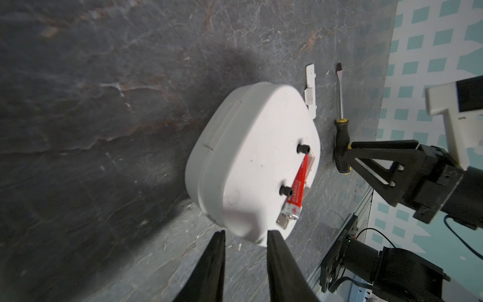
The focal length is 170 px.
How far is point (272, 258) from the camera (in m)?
0.074
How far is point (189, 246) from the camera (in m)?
0.113
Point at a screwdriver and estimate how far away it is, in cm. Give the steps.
Position in the image: (343, 140)
Endpoints: (337, 63), (343, 173)
Span in the image = sqrt((343 - 337)^2 + (173 - 63)^2) = 110 px
Actual span ≈ 15.5 cm
Depth = focal length * actual span / span in the image = 170 * 15.5 / 110 = 24.0 cm
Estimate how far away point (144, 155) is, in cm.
8.6
